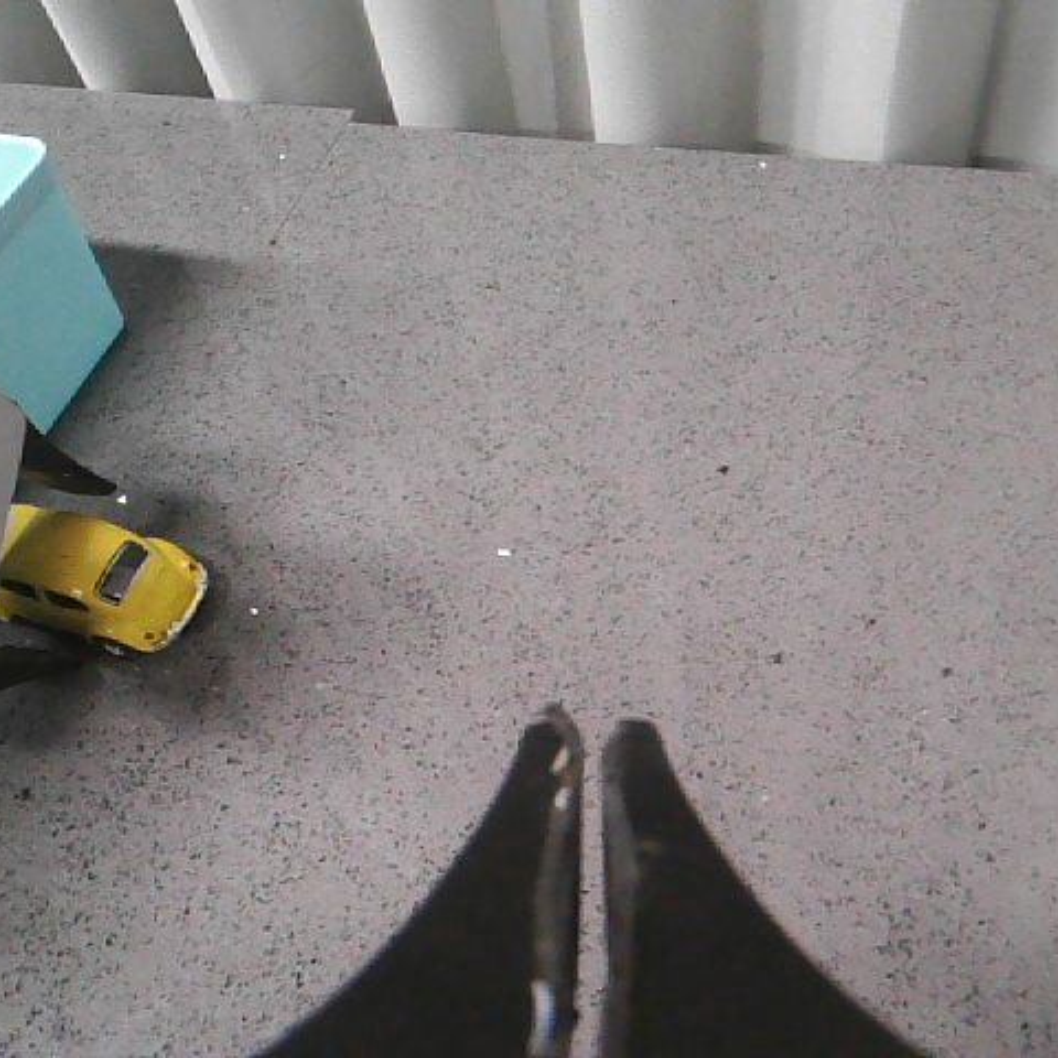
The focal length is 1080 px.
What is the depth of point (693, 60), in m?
0.572
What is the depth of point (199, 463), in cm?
49.7
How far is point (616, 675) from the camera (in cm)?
40.8
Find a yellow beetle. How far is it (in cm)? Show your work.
Location: (80, 574)
Opposite edges: (82, 636), (115, 524)
Apparent span = √((115 − 82)² + (636 − 524)²) = 117 px
Physical span ≈ 4.5 cm
Depth = focal length × physical span / apparent span = 1080 × 4.5 / 117 = 41.5 cm
